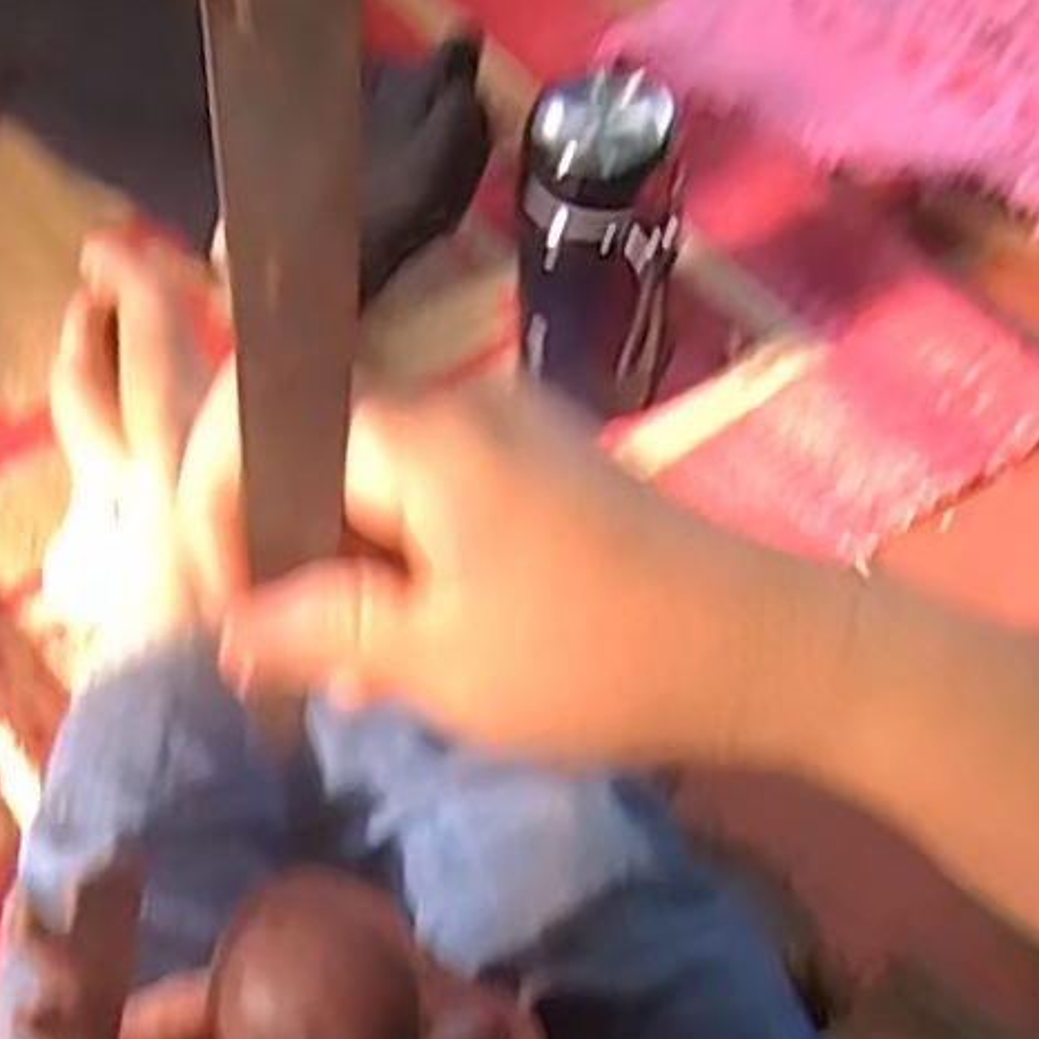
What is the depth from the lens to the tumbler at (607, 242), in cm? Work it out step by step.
Opposite edges: (602, 63), (602, 421)
True span parallel to the image plane: about 21.8 cm
Apparent span = 421 - 63 = 358 px
Focal length: about 1310 px
Depth = focal length * true span / apparent span = 1310 * 21.8 / 358 = 79.8 cm
